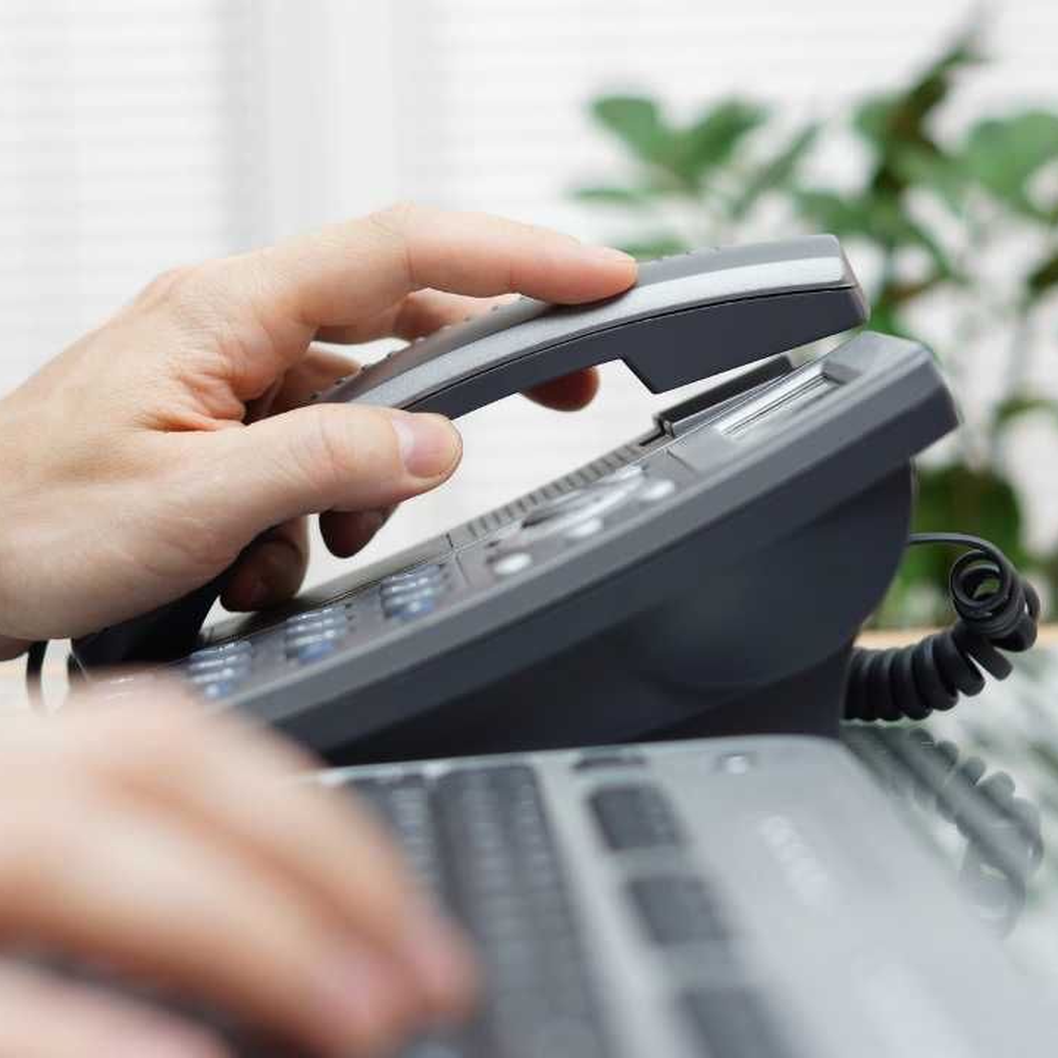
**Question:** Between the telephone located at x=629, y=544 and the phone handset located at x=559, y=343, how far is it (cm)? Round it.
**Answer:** Approximately 10 cm

